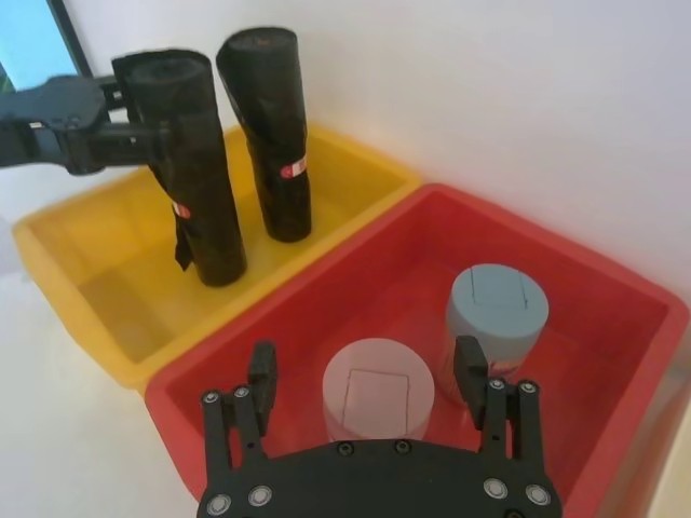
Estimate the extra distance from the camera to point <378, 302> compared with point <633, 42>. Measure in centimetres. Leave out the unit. 9.8
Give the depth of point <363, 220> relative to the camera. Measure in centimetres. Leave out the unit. 28.6
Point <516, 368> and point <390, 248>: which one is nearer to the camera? point <516, 368>
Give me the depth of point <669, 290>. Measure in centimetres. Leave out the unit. 26.1
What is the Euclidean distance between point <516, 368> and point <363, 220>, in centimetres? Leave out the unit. 13.1
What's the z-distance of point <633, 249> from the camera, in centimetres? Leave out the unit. 26.6
